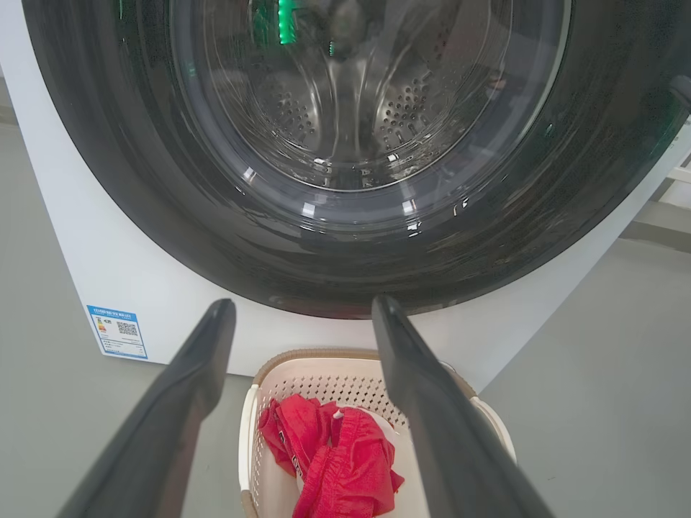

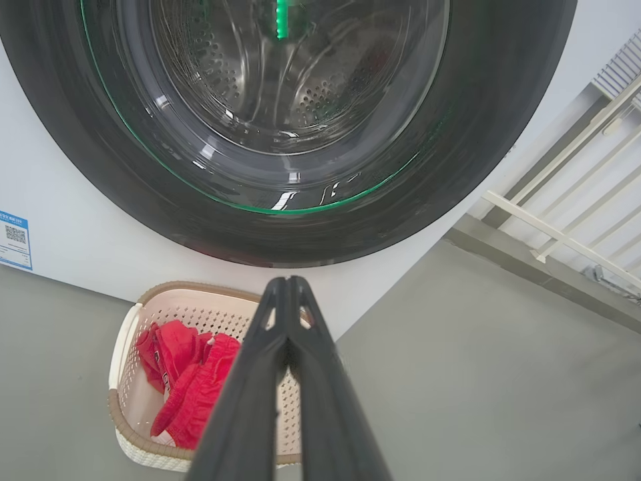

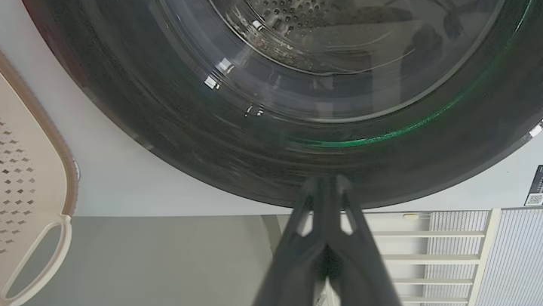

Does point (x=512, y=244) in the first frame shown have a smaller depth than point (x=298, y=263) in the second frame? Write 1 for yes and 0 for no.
1

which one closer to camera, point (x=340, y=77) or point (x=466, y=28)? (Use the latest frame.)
point (x=466, y=28)

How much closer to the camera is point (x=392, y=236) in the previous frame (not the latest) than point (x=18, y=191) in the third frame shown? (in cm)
5.9cm

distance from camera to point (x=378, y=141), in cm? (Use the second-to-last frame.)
about 35.3cm

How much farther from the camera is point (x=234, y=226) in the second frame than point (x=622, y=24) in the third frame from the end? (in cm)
14.2cm

